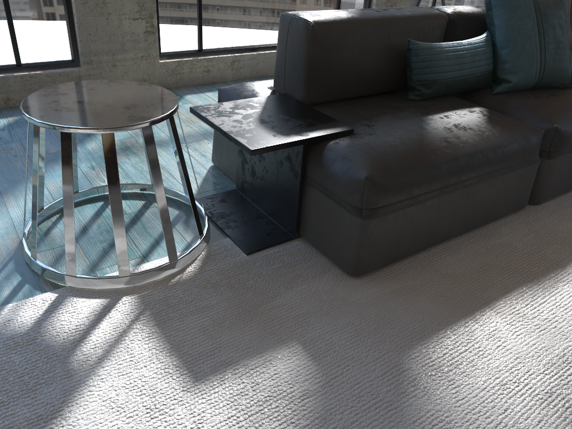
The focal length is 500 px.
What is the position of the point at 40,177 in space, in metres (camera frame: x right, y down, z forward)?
(-0.83, -0.12, 1.68)

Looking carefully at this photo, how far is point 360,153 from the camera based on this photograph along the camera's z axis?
1542 mm

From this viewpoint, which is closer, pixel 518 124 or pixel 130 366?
pixel 130 366

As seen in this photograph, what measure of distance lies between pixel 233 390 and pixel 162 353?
0.22 meters

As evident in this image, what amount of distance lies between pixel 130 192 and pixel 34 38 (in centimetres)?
134

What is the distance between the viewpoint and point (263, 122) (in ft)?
5.50

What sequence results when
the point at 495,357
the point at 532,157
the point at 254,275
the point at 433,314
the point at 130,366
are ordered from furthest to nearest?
the point at 532,157 → the point at 254,275 → the point at 433,314 → the point at 495,357 → the point at 130,366

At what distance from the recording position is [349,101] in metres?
2.02

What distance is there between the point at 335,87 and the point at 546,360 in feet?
3.90

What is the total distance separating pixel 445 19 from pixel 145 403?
1940 millimetres

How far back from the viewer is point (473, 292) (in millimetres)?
1582

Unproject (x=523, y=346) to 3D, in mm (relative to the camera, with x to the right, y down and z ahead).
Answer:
(668, 370, 1392)

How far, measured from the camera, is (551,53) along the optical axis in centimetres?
221

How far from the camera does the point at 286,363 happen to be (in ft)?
4.19

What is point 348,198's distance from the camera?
4.95 feet

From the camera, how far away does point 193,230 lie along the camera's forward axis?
5.87 feet

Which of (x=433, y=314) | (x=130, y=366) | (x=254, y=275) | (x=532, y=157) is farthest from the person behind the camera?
(x=532, y=157)

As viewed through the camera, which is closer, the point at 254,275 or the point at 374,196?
the point at 374,196

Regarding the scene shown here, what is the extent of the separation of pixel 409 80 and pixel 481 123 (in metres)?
0.37

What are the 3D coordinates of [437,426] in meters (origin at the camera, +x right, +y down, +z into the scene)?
(0.35, 0.49, 1.14)

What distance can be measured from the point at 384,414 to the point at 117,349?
687 mm

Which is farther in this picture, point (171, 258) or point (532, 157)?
point (532, 157)

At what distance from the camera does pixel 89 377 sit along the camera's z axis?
120 cm
